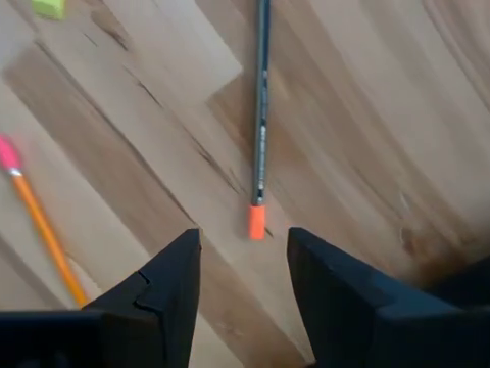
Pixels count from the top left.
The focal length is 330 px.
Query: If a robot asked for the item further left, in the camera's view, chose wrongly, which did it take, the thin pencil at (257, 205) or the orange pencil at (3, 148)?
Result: the thin pencil
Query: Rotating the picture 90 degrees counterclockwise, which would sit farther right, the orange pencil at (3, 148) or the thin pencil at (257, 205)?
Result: the thin pencil
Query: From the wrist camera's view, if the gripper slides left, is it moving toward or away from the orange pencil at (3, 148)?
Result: toward
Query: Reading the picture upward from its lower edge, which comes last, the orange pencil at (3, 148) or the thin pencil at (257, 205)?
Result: the orange pencil
